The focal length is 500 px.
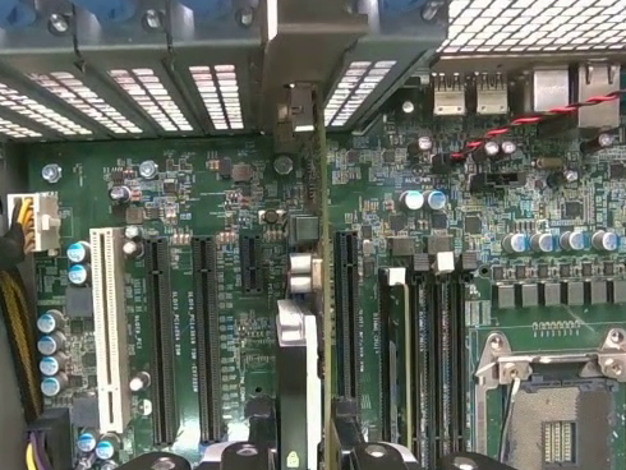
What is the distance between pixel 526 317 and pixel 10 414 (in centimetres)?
22.8

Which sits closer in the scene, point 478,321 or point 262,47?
point 262,47

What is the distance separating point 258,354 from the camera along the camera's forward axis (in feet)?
0.724

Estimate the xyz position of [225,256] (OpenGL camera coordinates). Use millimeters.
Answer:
(-38, -9, -219)

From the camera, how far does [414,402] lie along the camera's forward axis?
0.226 metres

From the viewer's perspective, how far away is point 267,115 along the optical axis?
0.602 feet

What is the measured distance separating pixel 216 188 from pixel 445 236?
0.337 ft

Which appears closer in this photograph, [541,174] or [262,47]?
[262,47]

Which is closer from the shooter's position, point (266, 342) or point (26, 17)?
point (26, 17)

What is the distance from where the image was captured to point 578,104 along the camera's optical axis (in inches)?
7.41

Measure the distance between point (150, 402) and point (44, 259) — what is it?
0.078 m

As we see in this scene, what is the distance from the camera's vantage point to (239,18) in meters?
0.109

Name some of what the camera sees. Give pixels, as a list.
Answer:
- gpu [303,442]

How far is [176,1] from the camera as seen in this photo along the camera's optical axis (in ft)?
0.348

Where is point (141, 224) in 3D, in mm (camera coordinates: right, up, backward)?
(-75, 5, -214)

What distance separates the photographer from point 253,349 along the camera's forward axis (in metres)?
0.220

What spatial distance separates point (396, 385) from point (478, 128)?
0.118 m

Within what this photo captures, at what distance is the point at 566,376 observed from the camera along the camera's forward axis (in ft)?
0.767
